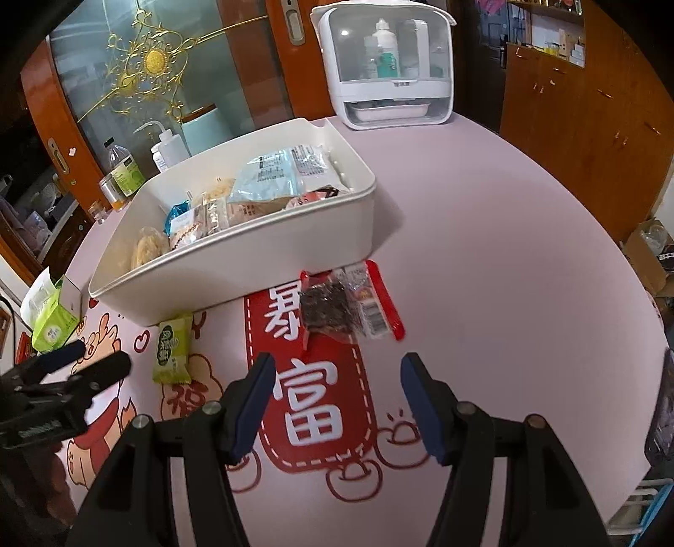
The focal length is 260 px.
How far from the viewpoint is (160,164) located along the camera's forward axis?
479 mm

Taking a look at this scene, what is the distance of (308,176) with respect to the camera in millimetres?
255

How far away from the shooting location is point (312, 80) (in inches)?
18.77

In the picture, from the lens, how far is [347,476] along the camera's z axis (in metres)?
0.147

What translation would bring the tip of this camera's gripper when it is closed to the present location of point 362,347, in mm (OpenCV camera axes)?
(19, 10, 74)

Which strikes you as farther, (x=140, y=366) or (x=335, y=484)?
(x=140, y=366)

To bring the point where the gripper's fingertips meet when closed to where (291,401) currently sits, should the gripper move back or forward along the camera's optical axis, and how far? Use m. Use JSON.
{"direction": "forward", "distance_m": 0.056}

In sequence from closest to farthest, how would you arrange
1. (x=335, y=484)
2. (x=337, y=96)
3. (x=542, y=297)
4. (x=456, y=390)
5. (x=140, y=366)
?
(x=335, y=484) → (x=456, y=390) → (x=542, y=297) → (x=140, y=366) → (x=337, y=96)

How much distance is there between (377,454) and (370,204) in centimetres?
18.8

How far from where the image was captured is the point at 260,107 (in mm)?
527

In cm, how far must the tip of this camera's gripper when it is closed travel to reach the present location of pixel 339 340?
8.1

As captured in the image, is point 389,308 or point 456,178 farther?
point 456,178

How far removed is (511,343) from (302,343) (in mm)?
182

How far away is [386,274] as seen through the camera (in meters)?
0.242

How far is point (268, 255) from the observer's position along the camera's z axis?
209mm

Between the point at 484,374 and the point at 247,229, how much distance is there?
0.703 feet

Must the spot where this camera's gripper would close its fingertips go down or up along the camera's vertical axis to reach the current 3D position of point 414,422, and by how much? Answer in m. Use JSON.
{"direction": "down", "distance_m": 0.060}

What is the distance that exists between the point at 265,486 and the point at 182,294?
0.610ft

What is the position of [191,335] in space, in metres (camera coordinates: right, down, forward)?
(-0.152, 0.047, 0.234)

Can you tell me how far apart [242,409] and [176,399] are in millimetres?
180

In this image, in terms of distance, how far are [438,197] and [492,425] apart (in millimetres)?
297

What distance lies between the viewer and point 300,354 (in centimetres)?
20.8

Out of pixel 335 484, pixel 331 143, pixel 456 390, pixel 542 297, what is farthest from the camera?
pixel 331 143

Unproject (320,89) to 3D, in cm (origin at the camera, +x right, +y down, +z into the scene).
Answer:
(-4.4, -50.2, 50.0)

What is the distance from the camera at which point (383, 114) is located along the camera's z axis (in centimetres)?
42.7

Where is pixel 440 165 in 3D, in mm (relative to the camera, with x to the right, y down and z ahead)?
(161, -196, 347)

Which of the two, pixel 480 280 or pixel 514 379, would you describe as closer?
pixel 514 379
